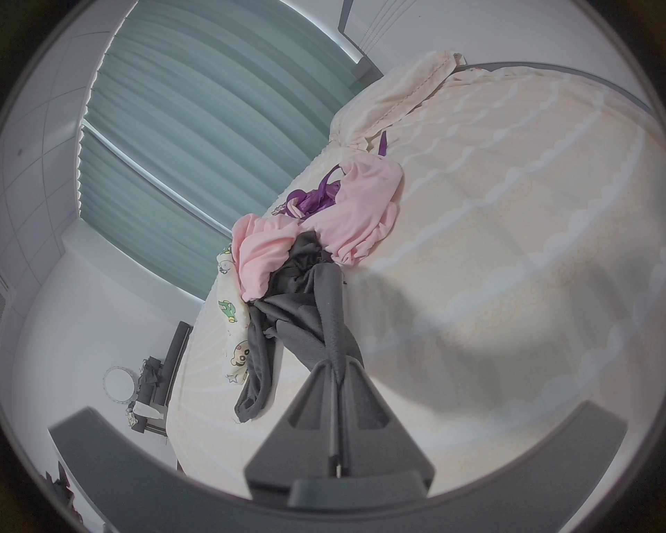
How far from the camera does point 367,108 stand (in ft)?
1.22

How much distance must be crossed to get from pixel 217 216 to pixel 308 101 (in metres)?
1.30

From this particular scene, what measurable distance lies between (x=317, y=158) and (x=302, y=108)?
23.31 inches

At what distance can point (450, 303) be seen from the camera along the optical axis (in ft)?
0.38

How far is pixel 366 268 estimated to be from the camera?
0.20 metres

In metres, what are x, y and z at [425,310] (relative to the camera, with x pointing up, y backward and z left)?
(-0.033, -0.128, -0.072)

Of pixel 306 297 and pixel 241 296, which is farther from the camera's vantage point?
pixel 241 296

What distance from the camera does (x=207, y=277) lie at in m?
2.15

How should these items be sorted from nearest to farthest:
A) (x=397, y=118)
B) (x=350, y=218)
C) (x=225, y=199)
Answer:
1. (x=350, y=218)
2. (x=397, y=118)
3. (x=225, y=199)

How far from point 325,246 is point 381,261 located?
0.09m

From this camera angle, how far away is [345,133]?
0.43 meters

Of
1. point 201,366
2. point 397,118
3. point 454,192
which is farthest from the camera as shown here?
point 201,366

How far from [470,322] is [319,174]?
0.60 meters

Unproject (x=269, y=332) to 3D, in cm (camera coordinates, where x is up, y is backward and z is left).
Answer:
(-9.0, -23.2, 8.7)

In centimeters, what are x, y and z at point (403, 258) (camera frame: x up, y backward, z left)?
(0.8, -16.8, -6.9)

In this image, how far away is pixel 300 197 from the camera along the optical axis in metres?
0.36

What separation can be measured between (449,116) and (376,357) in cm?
40.0

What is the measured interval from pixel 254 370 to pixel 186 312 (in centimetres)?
290.2

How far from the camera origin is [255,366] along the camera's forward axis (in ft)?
0.70

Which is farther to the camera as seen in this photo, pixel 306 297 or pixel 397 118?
pixel 397 118

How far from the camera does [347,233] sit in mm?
217

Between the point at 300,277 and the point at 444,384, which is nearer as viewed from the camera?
the point at 444,384

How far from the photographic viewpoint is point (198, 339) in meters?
0.79
